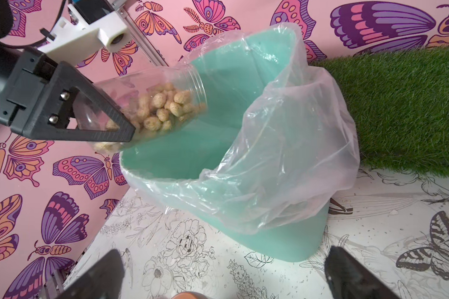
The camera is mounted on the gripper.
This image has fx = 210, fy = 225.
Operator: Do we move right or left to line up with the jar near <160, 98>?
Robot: left
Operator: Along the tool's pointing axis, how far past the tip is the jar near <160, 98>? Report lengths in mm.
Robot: about 152 mm
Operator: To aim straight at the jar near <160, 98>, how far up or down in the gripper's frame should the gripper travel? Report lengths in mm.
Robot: 28 mm up
